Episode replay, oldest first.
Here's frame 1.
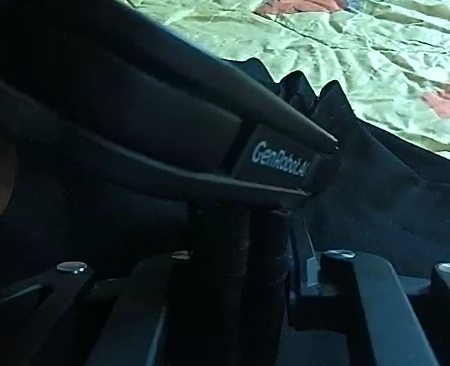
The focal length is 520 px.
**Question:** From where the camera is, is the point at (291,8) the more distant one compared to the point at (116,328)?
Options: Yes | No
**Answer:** Yes

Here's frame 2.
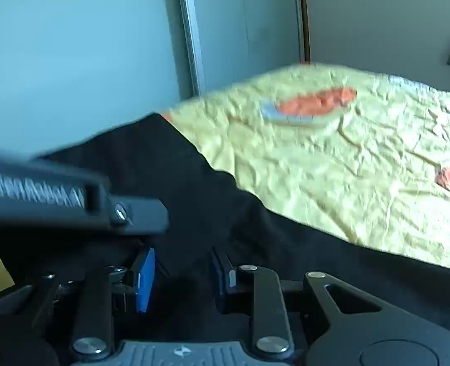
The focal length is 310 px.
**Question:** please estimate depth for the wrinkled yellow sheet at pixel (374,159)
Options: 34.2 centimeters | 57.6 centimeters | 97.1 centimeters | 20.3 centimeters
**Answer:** 34.2 centimeters

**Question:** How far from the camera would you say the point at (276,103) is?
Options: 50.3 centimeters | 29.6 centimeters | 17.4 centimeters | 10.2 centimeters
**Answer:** 50.3 centimeters

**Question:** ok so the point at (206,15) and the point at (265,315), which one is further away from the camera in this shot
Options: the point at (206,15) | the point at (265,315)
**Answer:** the point at (206,15)

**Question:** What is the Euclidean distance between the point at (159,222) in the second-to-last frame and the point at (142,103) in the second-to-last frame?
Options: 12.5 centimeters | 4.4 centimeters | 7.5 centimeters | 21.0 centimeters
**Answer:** 12.5 centimeters

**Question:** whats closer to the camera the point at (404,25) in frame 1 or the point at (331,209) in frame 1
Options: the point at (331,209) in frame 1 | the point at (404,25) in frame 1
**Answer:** the point at (331,209) in frame 1

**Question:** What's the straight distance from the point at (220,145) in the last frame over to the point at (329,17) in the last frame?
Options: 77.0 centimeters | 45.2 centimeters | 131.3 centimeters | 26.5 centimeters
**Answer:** 131.3 centimeters

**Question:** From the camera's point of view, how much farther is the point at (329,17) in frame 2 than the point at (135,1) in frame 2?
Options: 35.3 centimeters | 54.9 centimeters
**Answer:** 54.9 centimeters

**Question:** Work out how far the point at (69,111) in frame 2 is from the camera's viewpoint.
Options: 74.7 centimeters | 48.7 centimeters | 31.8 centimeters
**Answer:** 74.7 centimeters

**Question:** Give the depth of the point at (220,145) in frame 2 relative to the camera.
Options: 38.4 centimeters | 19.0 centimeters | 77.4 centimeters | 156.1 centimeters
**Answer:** 38.4 centimeters

